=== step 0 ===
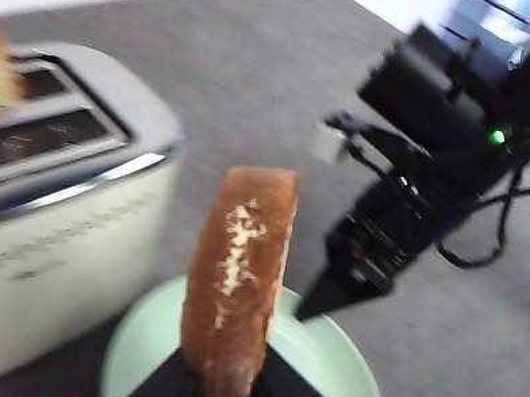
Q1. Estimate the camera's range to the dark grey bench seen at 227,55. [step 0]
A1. Roughly 35.3 in

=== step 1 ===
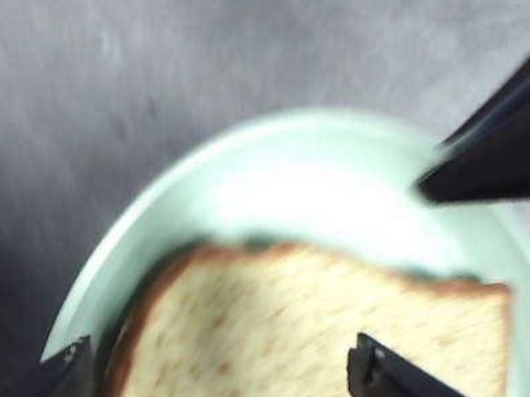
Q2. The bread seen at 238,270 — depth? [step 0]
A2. Roughly 4.1 in

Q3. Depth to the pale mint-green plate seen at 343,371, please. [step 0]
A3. Roughly 19.1 in

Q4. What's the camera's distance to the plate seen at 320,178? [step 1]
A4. Roughly 9.2 in

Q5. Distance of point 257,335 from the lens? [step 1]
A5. Roughly 8.2 in

